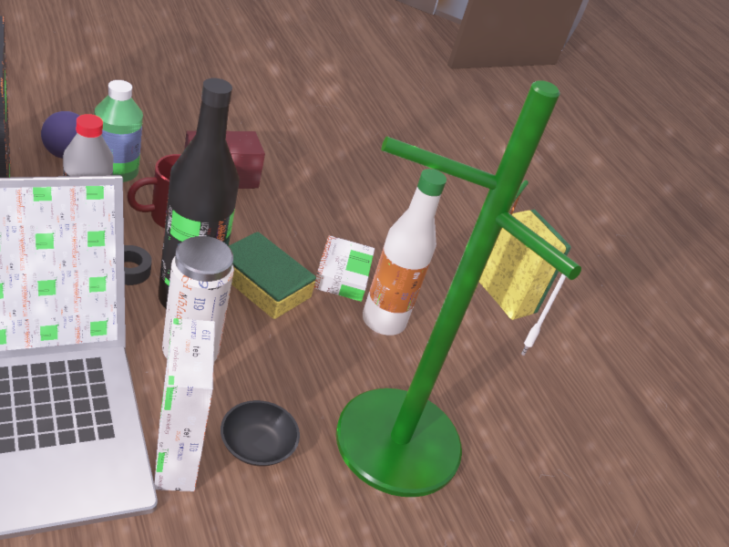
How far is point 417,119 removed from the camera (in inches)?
60.40

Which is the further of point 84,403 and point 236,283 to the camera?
point 236,283

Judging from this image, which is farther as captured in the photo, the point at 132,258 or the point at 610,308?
the point at 610,308

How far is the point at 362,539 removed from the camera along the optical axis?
87.4 centimetres

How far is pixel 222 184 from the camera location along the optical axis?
0.93 meters

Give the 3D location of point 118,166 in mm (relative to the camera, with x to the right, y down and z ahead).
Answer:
(-342, -148, 1190)

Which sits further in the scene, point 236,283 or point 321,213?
point 321,213

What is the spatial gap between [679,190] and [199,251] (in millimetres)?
1004

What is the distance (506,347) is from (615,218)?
16.85 inches

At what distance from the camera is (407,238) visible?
1.01 m

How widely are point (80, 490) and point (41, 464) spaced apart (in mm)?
49

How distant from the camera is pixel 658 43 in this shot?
2080 millimetres

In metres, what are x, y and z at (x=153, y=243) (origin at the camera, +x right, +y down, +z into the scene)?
(-0.278, -0.039, 1.131)

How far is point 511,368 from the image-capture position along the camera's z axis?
111.2 centimetres

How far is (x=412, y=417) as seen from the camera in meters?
0.93

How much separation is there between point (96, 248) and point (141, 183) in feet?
0.69

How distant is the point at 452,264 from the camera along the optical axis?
1.25 metres
